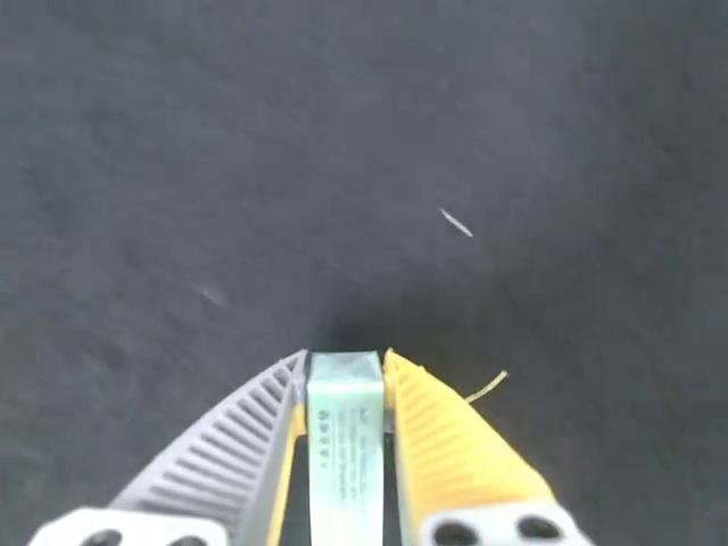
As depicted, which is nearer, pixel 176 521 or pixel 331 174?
pixel 176 521

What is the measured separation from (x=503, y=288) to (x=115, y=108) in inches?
4.95

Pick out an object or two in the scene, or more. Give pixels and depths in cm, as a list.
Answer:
- pale green block (344,455): 12.5 cm

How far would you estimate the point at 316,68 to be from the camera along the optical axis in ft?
0.473

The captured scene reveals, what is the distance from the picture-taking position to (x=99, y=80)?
0.454 feet

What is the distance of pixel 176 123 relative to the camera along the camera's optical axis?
143mm

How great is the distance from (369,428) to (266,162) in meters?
0.079

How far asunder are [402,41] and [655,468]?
6.79 inches

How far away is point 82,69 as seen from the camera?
13.7 cm

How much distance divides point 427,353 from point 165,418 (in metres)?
0.086

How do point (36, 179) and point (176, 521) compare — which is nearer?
point (176, 521)

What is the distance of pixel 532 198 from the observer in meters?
0.160

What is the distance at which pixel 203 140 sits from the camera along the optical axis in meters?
0.144

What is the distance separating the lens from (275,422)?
0.348 ft

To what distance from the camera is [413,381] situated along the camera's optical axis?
12.3cm

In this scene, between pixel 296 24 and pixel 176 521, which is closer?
pixel 176 521

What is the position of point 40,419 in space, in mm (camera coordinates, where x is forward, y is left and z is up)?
(160, 100, -44)

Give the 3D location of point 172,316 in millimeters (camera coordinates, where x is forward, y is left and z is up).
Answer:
(154, 57, -12)
